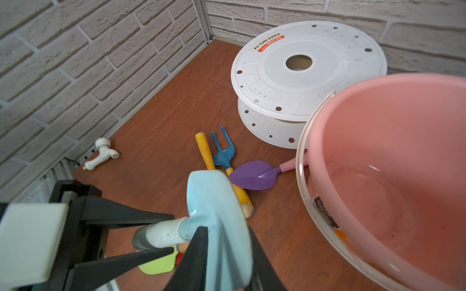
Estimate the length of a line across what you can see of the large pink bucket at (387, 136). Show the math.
Actual size ~ 20.1 cm
Edge pixels: (386, 76), (386, 272)
Size in the image = 272 - 76 = 196 px
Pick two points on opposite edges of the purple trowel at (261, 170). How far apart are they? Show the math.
Actual size ~ 6.2 cm
Edge pixels: (261, 160), (263, 189)
Size in the image = sqrt((263 - 261)**2 + (189 - 160)**2) = 29 px
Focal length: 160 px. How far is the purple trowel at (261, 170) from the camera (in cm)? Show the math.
Distance = focal length * actual size / size in the image = 160 * 6.2 / 29 = 34.2 cm
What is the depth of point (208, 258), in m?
0.074
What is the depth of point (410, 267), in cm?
12.2
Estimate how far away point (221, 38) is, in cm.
69.0
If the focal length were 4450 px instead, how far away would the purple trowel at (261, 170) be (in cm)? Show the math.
Distance = focal length * actual size / size in the image = 4450 * 6.2 / 29 = 951.4 cm
